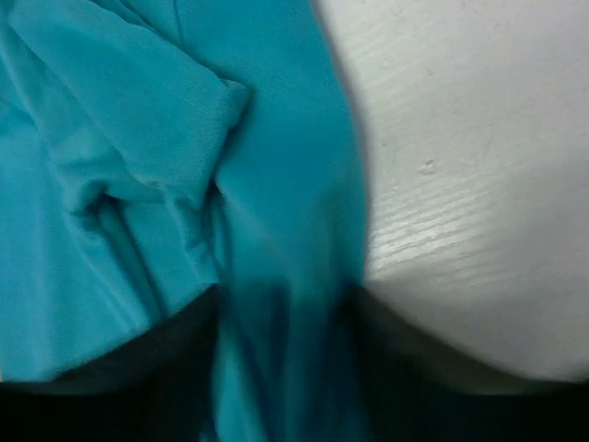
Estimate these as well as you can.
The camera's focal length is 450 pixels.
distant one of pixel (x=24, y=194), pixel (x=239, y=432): Pixel (x=24, y=194)
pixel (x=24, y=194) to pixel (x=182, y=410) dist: 168 mm
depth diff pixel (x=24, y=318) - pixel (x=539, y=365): 88 mm
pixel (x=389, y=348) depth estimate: 88 mm
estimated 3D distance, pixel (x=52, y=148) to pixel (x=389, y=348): 171 mm
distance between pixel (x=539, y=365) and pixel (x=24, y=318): 216 mm
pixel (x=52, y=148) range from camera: 191 mm
